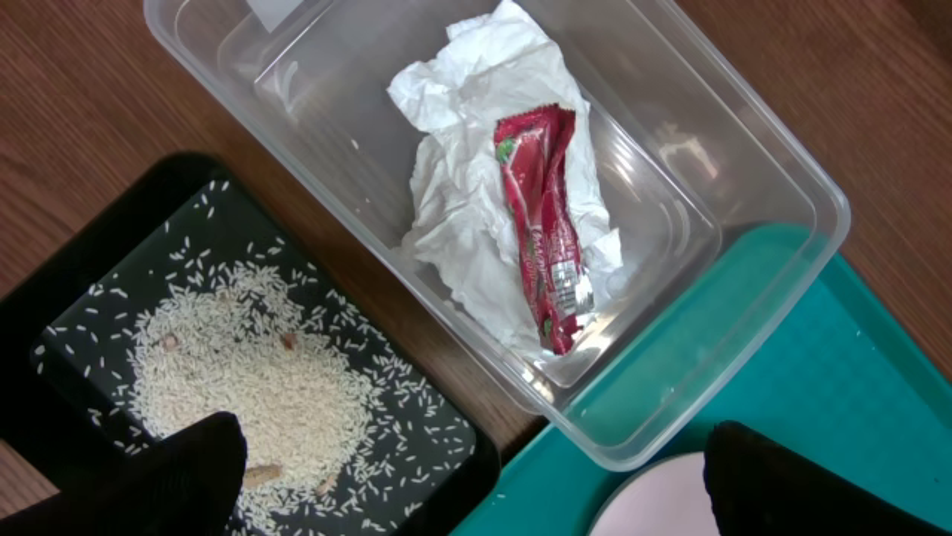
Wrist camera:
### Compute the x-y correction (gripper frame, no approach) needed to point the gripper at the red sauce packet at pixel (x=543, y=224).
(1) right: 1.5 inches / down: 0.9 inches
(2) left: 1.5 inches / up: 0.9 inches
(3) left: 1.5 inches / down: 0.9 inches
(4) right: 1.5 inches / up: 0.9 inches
1

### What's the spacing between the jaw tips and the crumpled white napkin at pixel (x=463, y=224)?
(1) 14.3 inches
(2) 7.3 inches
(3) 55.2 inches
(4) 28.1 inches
2

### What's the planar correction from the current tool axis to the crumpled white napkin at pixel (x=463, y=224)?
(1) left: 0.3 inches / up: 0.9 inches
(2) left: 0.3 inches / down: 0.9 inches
2

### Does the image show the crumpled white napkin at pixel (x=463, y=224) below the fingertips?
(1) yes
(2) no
2

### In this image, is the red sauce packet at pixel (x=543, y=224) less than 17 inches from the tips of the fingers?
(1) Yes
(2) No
1

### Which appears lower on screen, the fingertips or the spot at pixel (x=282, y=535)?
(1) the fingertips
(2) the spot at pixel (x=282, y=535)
2

